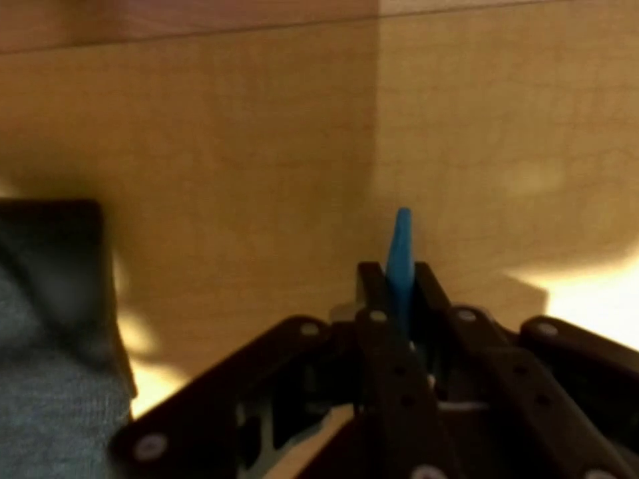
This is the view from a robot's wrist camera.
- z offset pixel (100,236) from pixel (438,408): 8.7 cm.
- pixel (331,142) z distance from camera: 17.7 cm.
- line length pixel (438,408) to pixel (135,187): 13.8 cm.
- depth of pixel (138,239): 18.7 cm.
